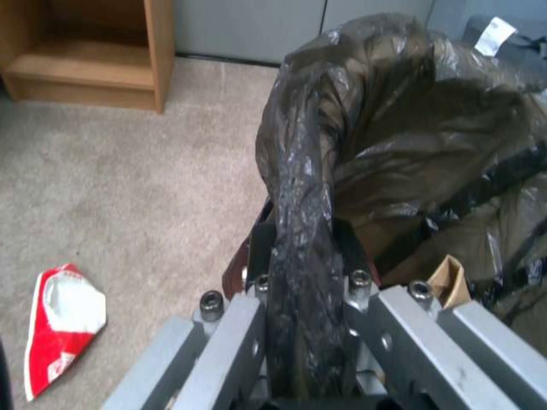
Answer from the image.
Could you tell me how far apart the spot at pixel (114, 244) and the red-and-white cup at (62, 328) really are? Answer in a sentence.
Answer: Going straight from the spot at pixel (114, 244) to the red-and-white cup at (62, 328) covers 174 mm.
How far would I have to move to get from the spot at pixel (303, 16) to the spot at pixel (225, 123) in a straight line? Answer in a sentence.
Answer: From the spot at pixel (303, 16) to the spot at pixel (225, 123) it is 497 mm.
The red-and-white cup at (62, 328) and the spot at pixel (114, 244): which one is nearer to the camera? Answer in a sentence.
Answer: Between the red-and-white cup at (62, 328) and the spot at pixel (114, 244), the one that comes first in depth is the red-and-white cup at (62, 328).
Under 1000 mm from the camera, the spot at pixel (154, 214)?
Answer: yes
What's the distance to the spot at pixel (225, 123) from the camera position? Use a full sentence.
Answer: The distance from the camera to the spot at pixel (225, 123) comes out to 930 mm.
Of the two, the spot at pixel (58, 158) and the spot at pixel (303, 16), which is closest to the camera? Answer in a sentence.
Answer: In this photo, of the spot at pixel (58, 158) and the spot at pixel (303, 16), the one closer to the camera is the spot at pixel (58, 158).
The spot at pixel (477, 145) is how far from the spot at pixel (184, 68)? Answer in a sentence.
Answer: The spot at pixel (184, 68) and the spot at pixel (477, 145) sit about 1077 mm from each other.
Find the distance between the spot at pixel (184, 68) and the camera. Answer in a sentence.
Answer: The camera is separated from the spot at pixel (184, 68) by 1077 mm.
